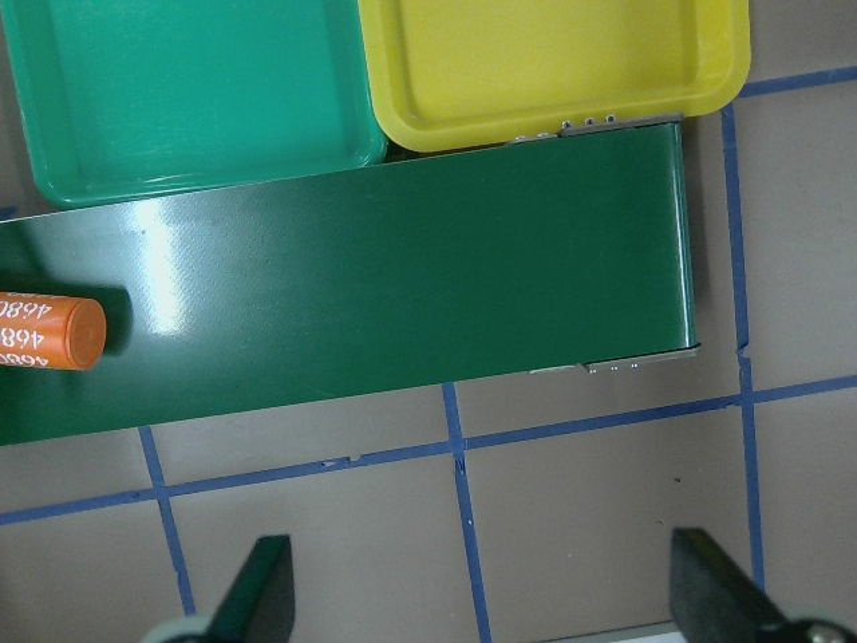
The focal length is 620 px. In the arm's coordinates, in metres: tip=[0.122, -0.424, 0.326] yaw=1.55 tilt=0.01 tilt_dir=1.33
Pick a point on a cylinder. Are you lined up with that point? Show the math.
Cylinder: pixel (48, 331)
Where the gripper would land: (445, 363)
Error right in the image ~ -0.246 m
Error up in the image ~ 0.033 m
Image right, in the arm's axes = (cos(yaw), sin(yaw)) = (cos(1.55), sin(1.55)) = (0.021, 1.000)
Image up, in the arm's axes = (-sin(yaw), cos(yaw)) = (-1.000, 0.021)
Move = error right * image right + error up * image up = -0.246 * (0.021, 1.000) + 0.033 * (-1.000, 0.021) = (-0.038, -0.245) m
Goal = tip + move = (0.122, -0.424) + (-0.038, -0.245) = (0.084, -0.669) m
Length of the move = sqrt((-0.038)**2 + (-0.245)**2) = 0.248 m
Lined up (within 0.02 m)? 0.248 >= 0.02, so no
